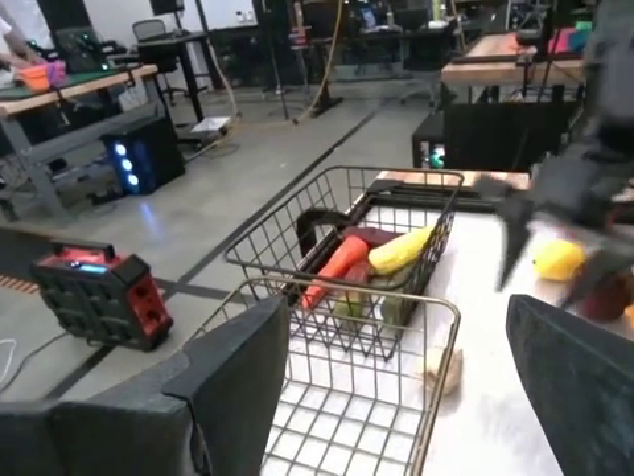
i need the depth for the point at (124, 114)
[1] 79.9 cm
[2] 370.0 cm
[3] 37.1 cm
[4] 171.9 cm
[2]
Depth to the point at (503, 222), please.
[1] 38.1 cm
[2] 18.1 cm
[1]
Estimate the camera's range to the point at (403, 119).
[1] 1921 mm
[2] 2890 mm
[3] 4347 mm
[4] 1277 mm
[3]
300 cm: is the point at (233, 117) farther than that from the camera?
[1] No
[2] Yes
[2]
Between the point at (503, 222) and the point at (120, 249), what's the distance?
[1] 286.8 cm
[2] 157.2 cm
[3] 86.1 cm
[1]
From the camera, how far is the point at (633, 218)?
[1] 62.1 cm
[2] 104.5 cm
[1]
